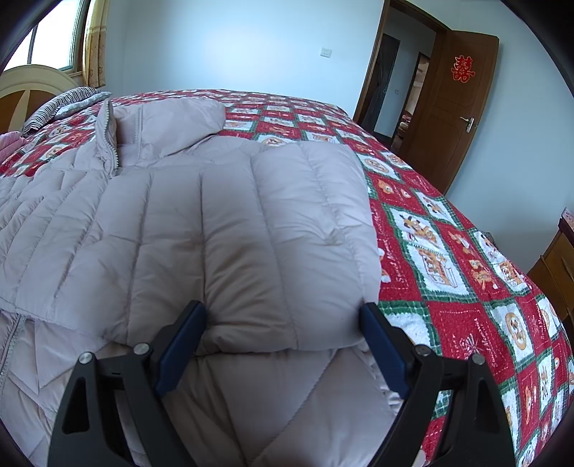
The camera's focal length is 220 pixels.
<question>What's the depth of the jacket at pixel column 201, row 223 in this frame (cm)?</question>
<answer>14.3 cm</answer>
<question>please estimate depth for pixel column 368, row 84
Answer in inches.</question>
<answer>63.4 in</answer>
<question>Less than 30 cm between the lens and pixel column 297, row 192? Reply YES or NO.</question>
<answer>YES</answer>
